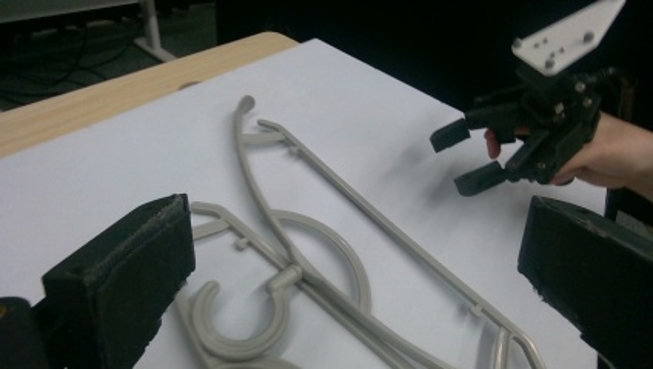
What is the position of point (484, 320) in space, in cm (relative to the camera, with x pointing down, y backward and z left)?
(11.5, -28.0, -13.3)

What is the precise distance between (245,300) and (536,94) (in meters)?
0.288

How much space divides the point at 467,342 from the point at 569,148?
0.181 meters

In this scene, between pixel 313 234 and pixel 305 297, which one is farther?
pixel 313 234

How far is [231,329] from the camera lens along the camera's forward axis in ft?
0.772

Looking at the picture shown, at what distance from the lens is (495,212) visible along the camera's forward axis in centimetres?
37.5

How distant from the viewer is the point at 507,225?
36.6 cm

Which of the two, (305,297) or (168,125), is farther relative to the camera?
(168,125)

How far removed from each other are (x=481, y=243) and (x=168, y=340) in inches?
11.47

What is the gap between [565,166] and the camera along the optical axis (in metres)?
0.297

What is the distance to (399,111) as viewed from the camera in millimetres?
485

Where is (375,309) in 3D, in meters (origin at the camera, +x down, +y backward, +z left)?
(0.100, -0.267, -0.039)

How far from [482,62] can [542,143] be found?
54.3 centimetres

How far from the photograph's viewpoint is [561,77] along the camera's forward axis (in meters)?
0.257

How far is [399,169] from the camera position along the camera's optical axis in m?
0.395

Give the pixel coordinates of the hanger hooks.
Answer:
(239, 348)

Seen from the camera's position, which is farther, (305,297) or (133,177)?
(133,177)

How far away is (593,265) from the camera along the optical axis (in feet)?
0.227
